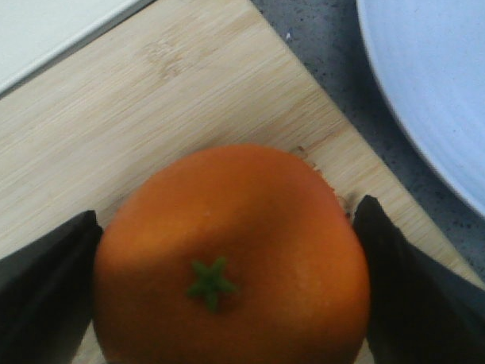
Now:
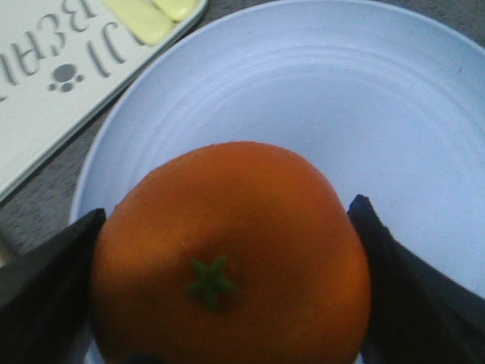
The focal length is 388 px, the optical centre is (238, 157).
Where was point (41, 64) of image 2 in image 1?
out of view
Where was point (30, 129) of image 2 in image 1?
out of view
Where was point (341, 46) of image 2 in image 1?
out of view
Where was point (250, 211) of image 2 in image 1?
moved
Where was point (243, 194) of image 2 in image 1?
moved
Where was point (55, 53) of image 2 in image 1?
out of view
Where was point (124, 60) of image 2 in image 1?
out of view
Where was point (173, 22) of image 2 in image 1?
out of view
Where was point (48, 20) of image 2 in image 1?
out of view
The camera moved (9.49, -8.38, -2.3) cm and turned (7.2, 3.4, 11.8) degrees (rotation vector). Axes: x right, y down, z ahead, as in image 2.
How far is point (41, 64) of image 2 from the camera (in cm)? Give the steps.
Same point in image 1: out of view, so can't triangulate
Estimated depth ≈ 23.6 cm
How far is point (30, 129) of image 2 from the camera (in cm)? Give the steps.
Same point in image 1: out of view, so can't triangulate
Estimated depth ≈ 22.1 cm
